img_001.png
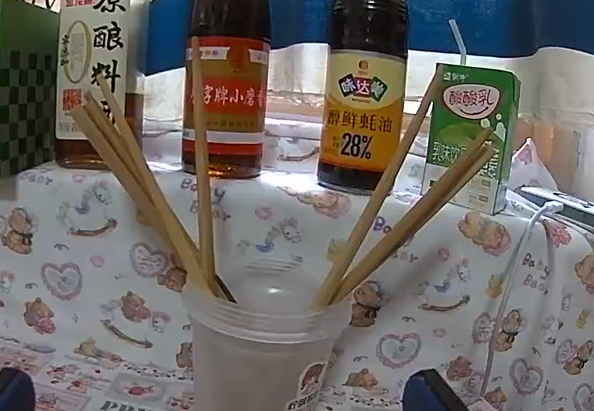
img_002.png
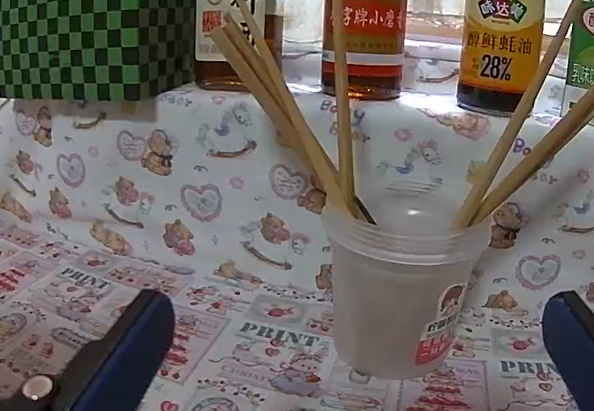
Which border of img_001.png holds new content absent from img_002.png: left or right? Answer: right
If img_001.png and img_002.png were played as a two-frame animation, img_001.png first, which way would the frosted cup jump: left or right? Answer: right
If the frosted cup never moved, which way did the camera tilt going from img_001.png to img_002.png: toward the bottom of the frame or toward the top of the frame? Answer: toward the bottom of the frame
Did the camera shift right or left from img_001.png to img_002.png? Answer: left
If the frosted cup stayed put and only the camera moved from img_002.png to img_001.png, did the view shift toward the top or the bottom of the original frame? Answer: the top
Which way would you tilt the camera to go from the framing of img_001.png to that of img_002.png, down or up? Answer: down
